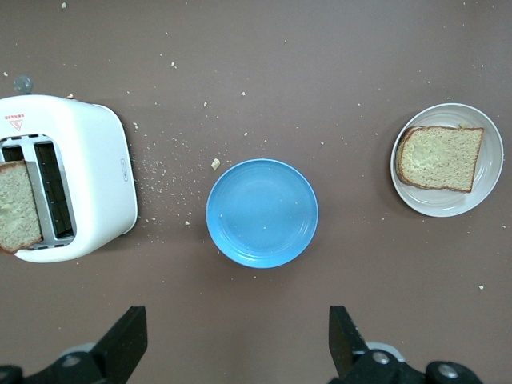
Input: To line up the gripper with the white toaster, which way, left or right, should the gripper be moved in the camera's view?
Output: left
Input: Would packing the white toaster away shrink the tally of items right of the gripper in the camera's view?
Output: no
